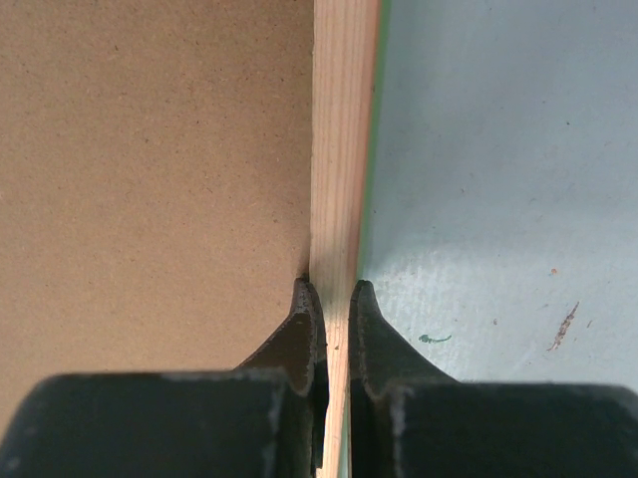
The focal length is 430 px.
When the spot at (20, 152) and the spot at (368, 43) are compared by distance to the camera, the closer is the spot at (368, 43).
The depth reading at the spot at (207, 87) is 13.5 cm.
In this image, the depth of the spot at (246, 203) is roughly 15.4 cm.
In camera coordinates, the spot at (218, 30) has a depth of 12.6 cm.
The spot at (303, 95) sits 12.9 cm from the camera.
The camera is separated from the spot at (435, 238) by 14.1 cm.
